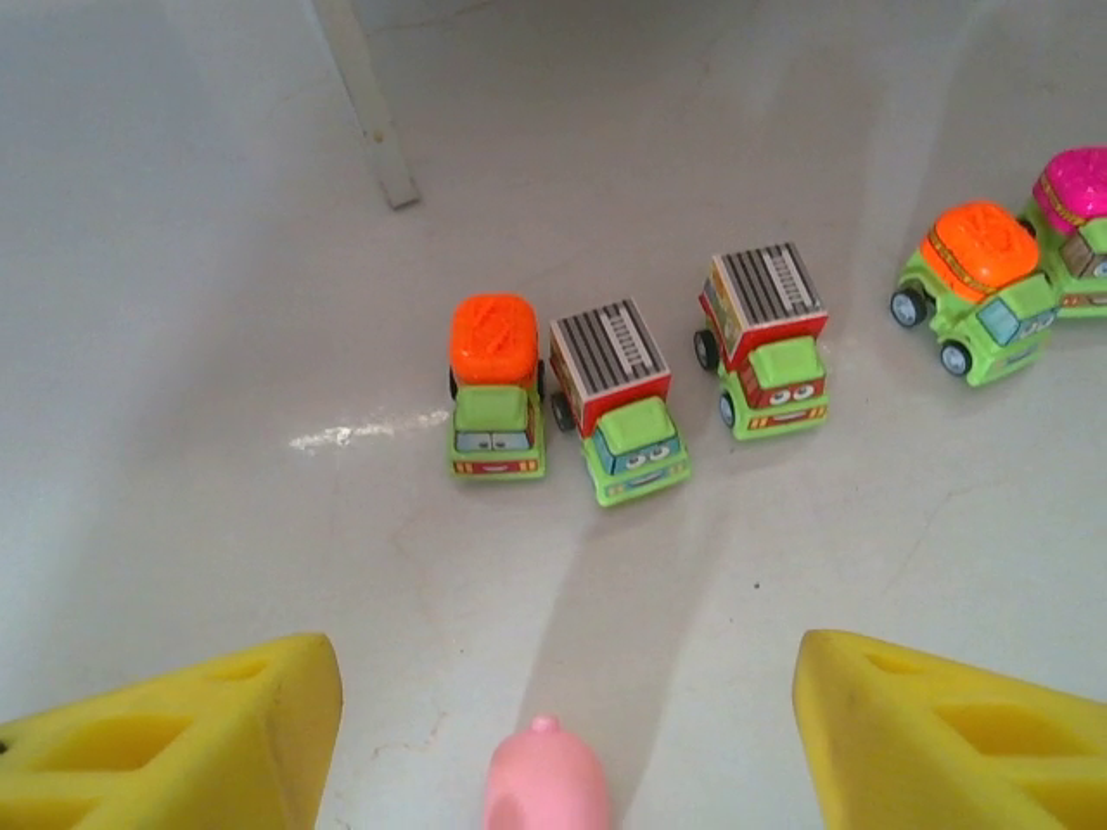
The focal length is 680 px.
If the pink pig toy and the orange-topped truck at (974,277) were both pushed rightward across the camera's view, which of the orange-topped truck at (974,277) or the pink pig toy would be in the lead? The orange-topped truck
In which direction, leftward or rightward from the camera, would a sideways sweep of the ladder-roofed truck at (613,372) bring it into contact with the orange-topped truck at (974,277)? Rightward
